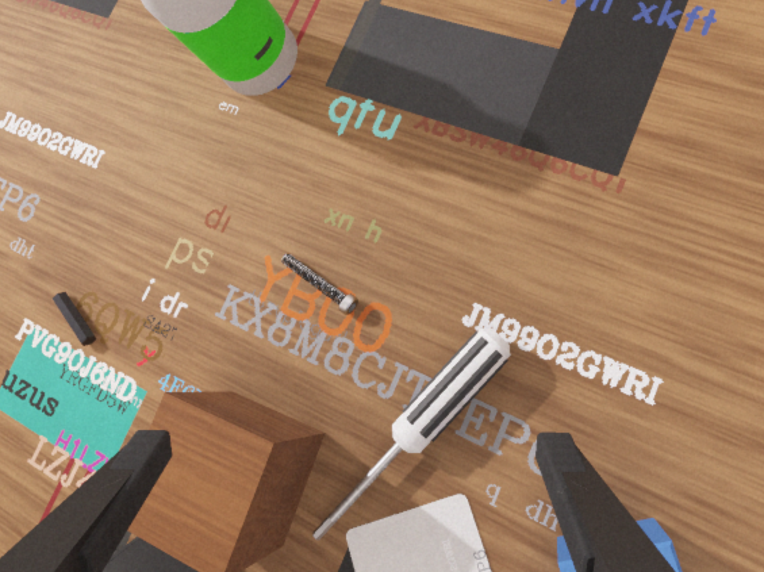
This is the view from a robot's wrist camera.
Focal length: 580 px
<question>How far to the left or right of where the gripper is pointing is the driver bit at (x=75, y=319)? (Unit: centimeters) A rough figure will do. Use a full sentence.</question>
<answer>For the fingers to line up with the driver bit at (x=75, y=319), the hand should shift 15 centimeters left.</answer>
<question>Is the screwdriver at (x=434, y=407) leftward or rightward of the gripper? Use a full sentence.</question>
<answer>For alignment with the screwdriver at (x=434, y=407), the direction of travel is right.</answer>
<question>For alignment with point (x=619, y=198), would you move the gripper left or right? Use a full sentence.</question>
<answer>In this image, point (x=619, y=198) sits on the gripper's right.</answer>
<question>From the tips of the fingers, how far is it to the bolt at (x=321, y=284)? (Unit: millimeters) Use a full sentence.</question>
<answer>The gap between the jaw tips and the bolt at (x=321, y=284) is about 135 millimeters.</answer>
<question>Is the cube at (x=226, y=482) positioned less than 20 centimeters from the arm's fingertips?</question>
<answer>Yes</answer>
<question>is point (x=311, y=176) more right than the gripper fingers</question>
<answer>No</answer>
